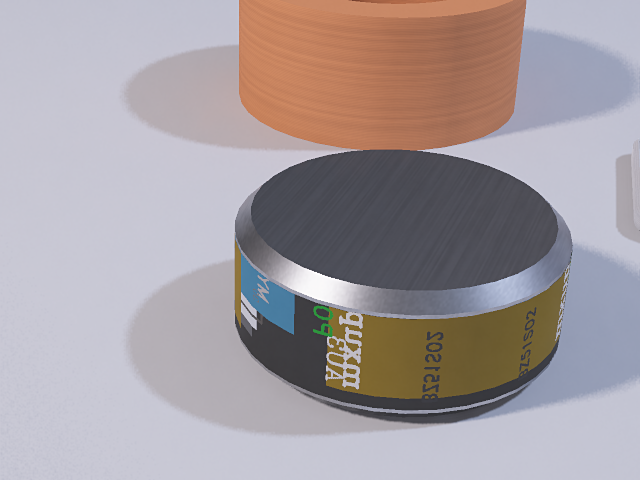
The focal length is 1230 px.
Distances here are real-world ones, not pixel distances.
What's the spatial distance between the spot at (362, 12) and the spot at (566, 132)? No need to be exact. Say it as you would aloud.

Nine centimetres

Tell me the distance between the camera and the spot at (174, 413). No need to be exact. Say it as you would aloud.

Twenty-nine centimetres

Not the pixel distance, the real one: how far is the can near (400, 281) from the spot at (227, 28)? No need to be exact. Say it as you would aloud.

Twenty-eight centimetres

From this vantage point, how far off is the spot at (566, 132)? No need to be exact. Say it as you would aloud.

Forty-five centimetres

Estimate the camera's range to the spot at (369, 186). No need to be exact. Say it as you would aloud.

Thirty-two centimetres

Of the two, the can near (400, 281) and the spot at (362, 12), which is closest to the camera?

The can near (400, 281)

What is the depth value of the spot at (442, 48)? No need to be exact. Say it as you would aloud.

Forty-one centimetres

